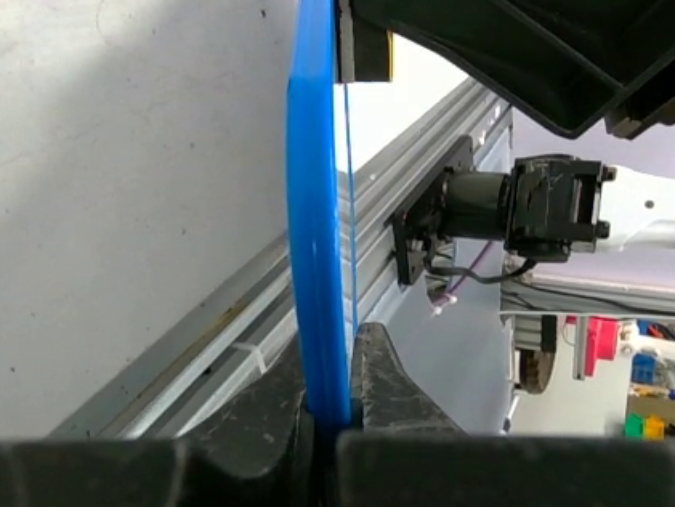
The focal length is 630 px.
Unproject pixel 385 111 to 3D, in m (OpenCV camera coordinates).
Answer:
(0.036, -0.105, 0.466)

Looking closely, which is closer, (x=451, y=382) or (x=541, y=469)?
(x=541, y=469)

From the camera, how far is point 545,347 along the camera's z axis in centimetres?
122.8

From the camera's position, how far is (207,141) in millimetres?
291

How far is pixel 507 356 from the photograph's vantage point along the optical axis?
38.97 inches

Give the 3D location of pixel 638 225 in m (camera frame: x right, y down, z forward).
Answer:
(0.234, -0.022, 0.475)

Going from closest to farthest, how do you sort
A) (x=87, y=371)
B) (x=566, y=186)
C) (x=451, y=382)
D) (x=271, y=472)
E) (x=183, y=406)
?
(x=271, y=472)
(x=87, y=371)
(x=183, y=406)
(x=566, y=186)
(x=451, y=382)

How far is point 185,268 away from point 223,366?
0.07 metres

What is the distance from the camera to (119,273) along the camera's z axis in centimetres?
25.1

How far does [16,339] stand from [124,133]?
3.35 inches

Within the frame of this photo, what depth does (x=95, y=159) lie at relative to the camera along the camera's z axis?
0.23 m

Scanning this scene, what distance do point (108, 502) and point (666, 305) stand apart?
0.90 m

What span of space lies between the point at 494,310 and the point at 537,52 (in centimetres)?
72.6

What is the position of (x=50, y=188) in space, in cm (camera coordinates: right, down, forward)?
(-9.8, -2.2, 21.9)

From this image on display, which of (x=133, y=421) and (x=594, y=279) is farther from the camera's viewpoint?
(x=594, y=279)

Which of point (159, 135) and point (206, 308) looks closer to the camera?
point (159, 135)

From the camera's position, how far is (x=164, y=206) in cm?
27.0

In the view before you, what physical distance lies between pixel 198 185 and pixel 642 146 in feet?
2.16

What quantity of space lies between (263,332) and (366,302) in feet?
0.43

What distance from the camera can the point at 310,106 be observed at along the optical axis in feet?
0.25

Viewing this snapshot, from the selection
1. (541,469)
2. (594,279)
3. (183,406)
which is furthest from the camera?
(594,279)

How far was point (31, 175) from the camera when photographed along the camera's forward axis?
0.698 ft

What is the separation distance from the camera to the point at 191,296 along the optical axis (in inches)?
11.49
